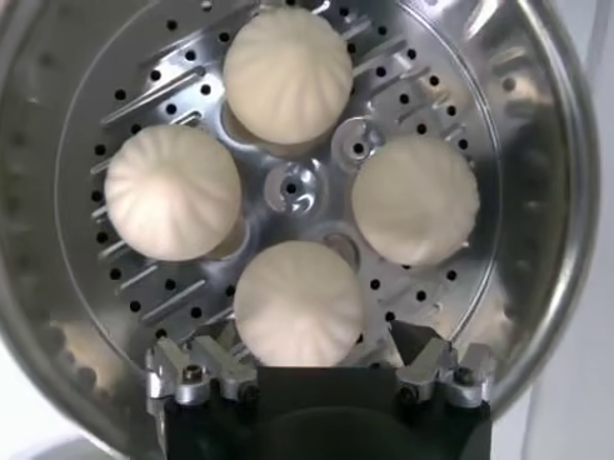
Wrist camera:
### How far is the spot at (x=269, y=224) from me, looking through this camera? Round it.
Its depth is about 26 cm.

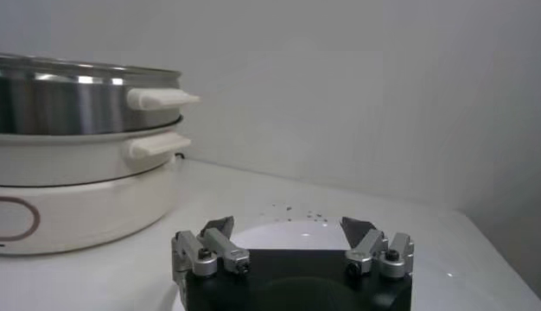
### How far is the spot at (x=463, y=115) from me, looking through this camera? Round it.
Its depth is about 54 cm.

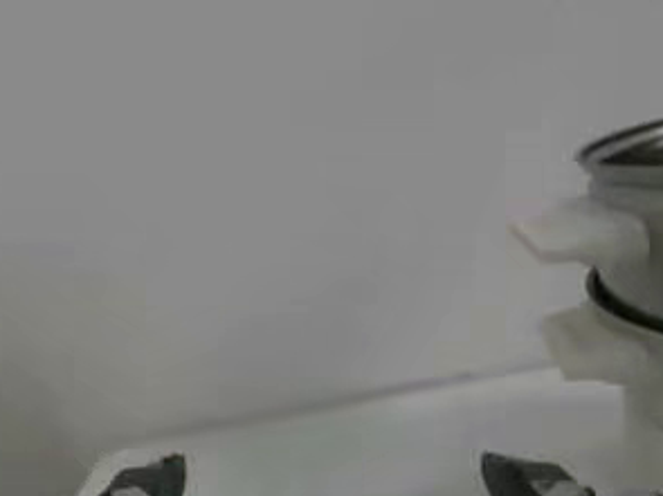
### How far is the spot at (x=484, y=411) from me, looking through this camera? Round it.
Its depth is about 63 cm.

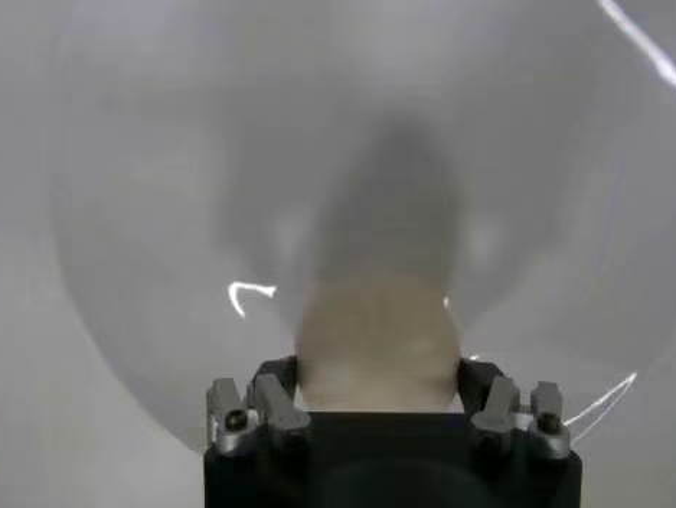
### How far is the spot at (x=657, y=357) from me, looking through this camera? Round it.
Its depth is about 25 cm.

